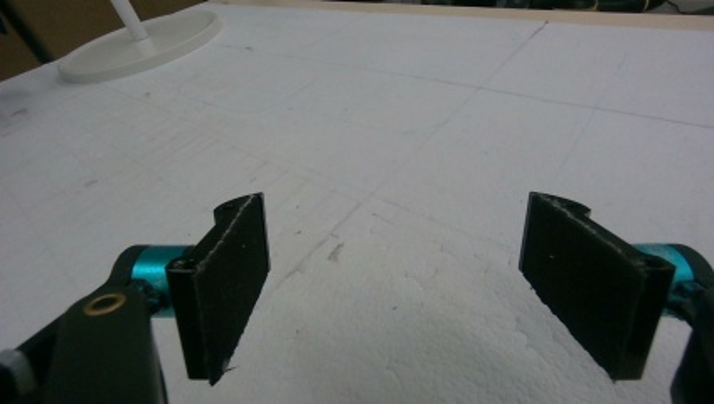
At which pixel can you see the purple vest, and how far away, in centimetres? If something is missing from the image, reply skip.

skip

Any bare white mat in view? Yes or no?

Yes.

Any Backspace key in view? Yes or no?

No.

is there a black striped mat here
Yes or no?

No.

